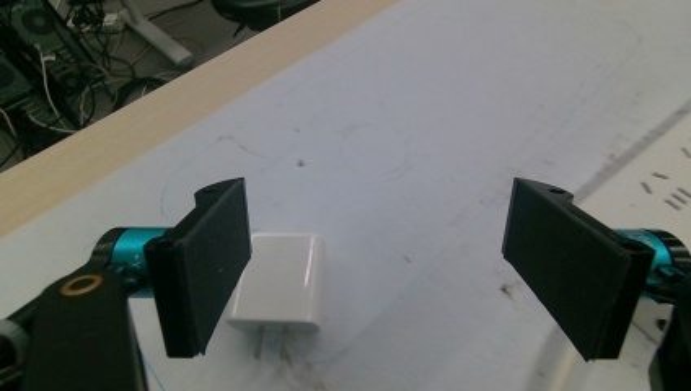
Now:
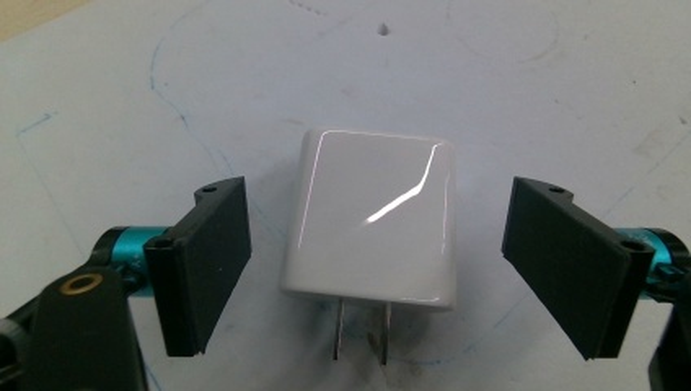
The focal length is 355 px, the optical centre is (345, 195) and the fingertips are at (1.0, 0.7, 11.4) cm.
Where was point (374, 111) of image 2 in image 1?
[292, 216]
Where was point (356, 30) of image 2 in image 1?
[283, 165]
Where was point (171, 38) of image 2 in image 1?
[174, 181]
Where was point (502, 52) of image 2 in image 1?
[372, 170]
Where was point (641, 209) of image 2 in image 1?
[452, 260]
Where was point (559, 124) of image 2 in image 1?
[405, 212]
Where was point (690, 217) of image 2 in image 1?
[480, 262]
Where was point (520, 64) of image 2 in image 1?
[383, 176]
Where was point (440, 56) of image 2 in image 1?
[335, 176]
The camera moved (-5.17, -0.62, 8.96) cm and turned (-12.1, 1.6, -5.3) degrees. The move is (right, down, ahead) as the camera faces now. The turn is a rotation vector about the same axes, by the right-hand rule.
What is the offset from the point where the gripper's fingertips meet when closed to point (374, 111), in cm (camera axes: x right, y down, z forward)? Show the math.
In image 1: (292, 216)
Lens distortion: small
Without the rotation = (292, 216) rotated by (12.1, -1.6, 5.3) degrees = (283, 135)
Disparity in x = 283 − 374 = -91 px
Pixels from centre = 283 − 345 = -62 px
Depth = (focal length × move right − pixels from centre × move ahead) ÷ disparity = (355 × (-5.17) − (-62) × 8.96) ÷ (-91) = (-1835.35 − (-555.52)) ÷ (-91) = -1279.83 ÷ (-91) = 14.1 cm
Right of the camera = (x − centre x) × depth ÷ focal length = (374 − 345) × 14.1 ÷ 355 = 1.2 cm
Down from the camera = (y − centre y) × depth ÷ focal length = (111 − 195) × 14.1 ÷ 355 = -3.3 cm
Offset = (right, down, depth) − fingertips = (1.2, -3.3, 14.1) − (1.0, 0.7, 11.4) = (0.2, -4.0, 2.7) cm
Between the fingers? no
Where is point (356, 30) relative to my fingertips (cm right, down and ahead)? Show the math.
In image 1: (283, 165)
Lens distortion: small
Without the rotation = (283, 165) rotated by (12.1, -1.6, 5.3) degrees = (277, 80)
Disparity in x = 277 − 356 = -79 px
Pixels from centre = 277 − 345 = -68 px
Depth = (focal length × move right − pixels from centre × move ahead) ÷ disparity = (355 × (-5.17) − (-68) × 8.96) ÷ (-79) = (-1835.35 − (-609.28)) ÷ (-79) = -1226.07 ÷ (-79) = 15.5 cm
Right of the camera = (x − centre x) × depth ÷ focal length = (356 − 345) × 15.5 ÷ 355 = 0.5 cm
Down from the camera = (y − centre y) × depth ÷ focal length = (30 − 195) × 15.5 ÷ 355 = -7.2 cm
Offset = (right, down, depth) − fingertips = (0.5, -7.2, 15.5) − (1.0, 0.7, 11.4) = (-0.5, -7.9, 4.1) cm
Between the fingers? no
